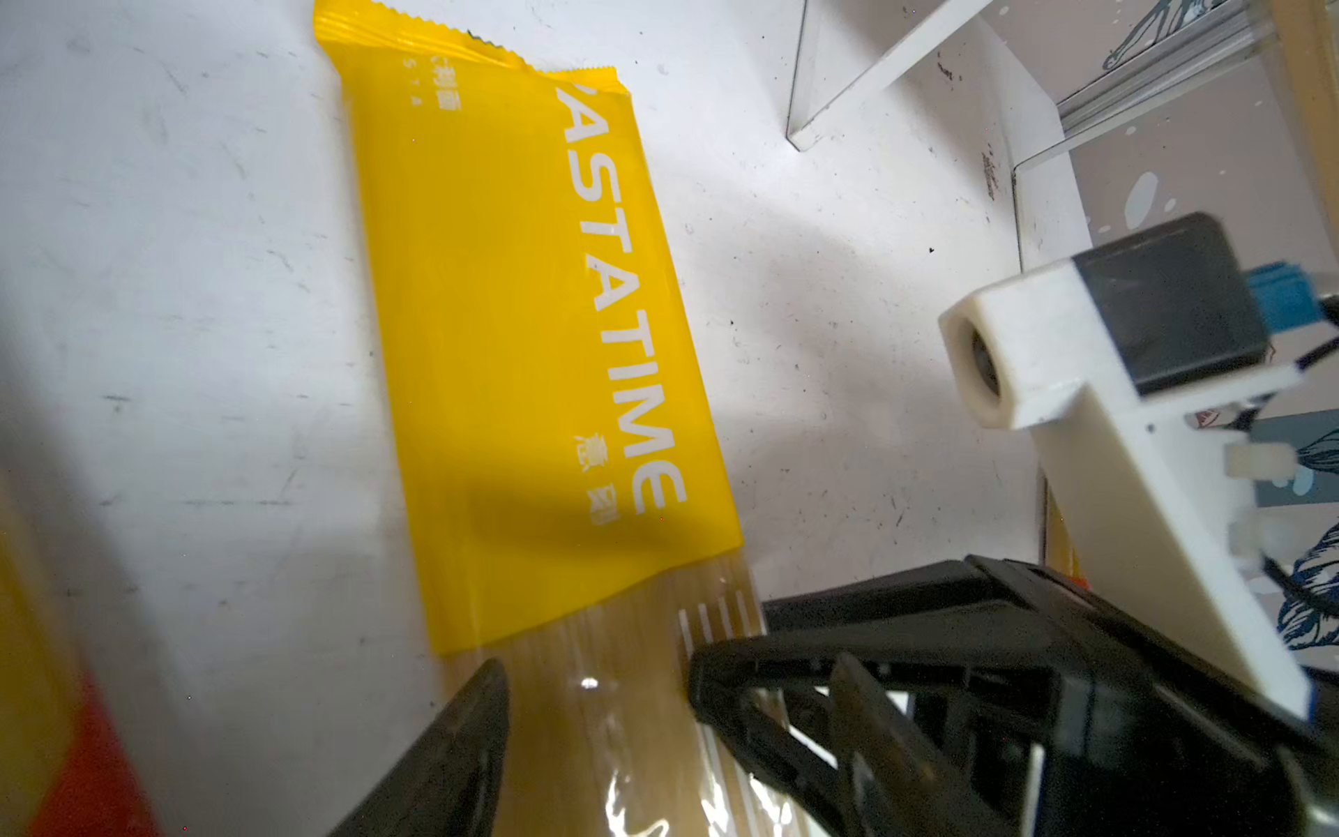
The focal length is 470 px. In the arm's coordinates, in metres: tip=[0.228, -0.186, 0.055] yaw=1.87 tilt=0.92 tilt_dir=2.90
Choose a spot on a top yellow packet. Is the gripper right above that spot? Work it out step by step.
Top yellow packet: at (555, 434)
Spot straight below the gripper: (592, 654)
Gap right in the image ≈ -0.013 m
Gap up in the image ≈ 0.051 m
Image right, in the arm's axes = (cos(yaw), sin(yaw)) = (cos(1.87), sin(1.87)) = (-0.295, 0.956)
Image up, in the arm's axes = (-sin(yaw), cos(yaw)) = (-0.956, -0.295)
Move = gap right × image right + gap up × image up = -0.013 × (-0.295, 0.956) + 0.051 × (-0.956, -0.295) = (-0.045, -0.027) m
New position = tip + move = (0.228, -0.186) + (-0.045, -0.027) = (0.183, -0.213) m
Length of the move = √((-0.045)² + (-0.027)²) = 0.052 m
Lined up (within 0.02 m)? 0.052 ≥ 0.02, so no
